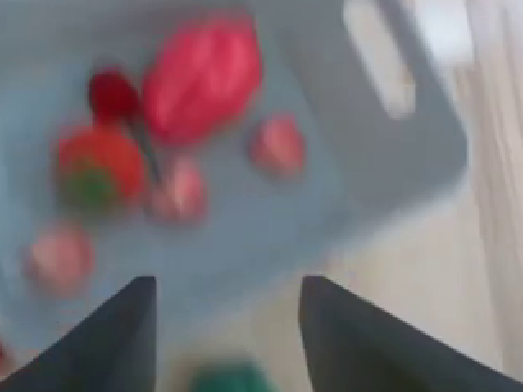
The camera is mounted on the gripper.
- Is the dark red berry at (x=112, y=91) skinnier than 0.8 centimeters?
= nope
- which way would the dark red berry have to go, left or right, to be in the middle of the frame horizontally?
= right
